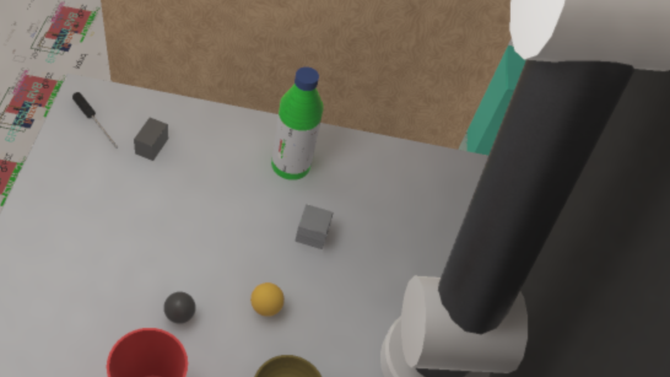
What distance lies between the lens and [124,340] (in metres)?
0.749

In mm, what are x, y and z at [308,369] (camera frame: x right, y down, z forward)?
(-32, 217, 850)

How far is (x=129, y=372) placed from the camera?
79.2 cm

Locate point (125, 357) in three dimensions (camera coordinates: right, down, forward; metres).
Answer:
(-0.233, 0.189, 0.769)

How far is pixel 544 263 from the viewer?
897 mm

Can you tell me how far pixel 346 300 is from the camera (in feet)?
3.077

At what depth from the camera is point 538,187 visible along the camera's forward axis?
0.631 m

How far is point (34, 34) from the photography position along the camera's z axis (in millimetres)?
2322

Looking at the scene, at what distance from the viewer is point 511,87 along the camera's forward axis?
2011mm

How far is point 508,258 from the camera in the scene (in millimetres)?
687

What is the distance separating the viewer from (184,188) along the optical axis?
100.3cm

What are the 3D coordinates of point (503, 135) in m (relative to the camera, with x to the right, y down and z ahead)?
(0.144, -0.045, 0.635)
